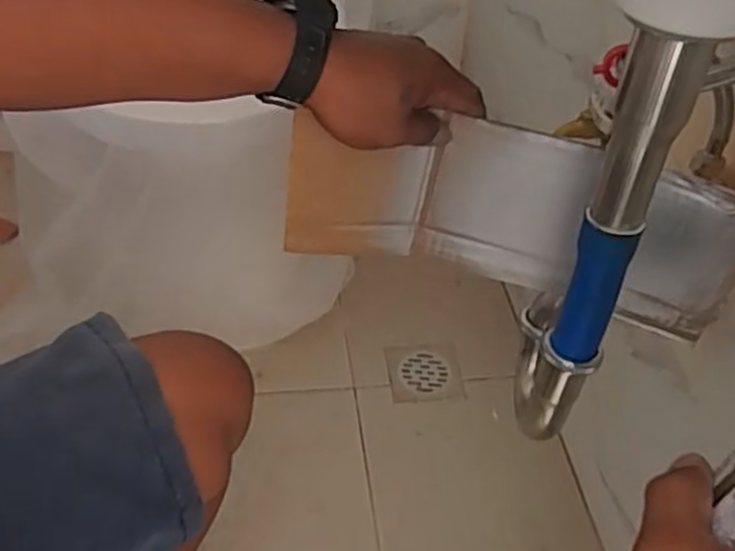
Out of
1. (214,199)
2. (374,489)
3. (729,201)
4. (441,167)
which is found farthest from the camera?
(374,489)

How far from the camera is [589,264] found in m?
0.443

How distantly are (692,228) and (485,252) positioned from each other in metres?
0.147

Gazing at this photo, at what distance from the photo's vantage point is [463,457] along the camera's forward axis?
0.910 m

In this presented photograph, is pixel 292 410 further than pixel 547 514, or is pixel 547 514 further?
pixel 292 410

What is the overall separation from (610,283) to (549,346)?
7.2cm

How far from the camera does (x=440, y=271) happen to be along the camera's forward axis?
116.2cm

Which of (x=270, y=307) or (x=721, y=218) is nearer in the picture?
(x=721, y=218)

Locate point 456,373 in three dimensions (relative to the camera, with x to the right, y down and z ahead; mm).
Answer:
(127, 139, 1009)

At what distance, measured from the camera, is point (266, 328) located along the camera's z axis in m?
0.967

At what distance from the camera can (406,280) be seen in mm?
1147

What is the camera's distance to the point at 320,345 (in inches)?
40.57

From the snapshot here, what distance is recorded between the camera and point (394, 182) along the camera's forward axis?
0.520 metres

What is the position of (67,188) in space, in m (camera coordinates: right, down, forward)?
(-0.354, -0.102, 0.840)

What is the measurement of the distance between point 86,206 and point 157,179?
138 millimetres

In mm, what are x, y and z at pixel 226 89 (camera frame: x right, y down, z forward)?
(-82, -108, 413)

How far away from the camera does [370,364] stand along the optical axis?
1.011m

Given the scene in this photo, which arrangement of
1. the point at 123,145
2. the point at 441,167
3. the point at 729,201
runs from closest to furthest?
the point at 729,201
the point at 441,167
the point at 123,145

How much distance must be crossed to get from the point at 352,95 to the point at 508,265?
0.658 ft

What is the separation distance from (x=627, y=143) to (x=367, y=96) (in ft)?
0.491

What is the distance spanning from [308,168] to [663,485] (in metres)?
0.316

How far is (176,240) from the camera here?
0.848m
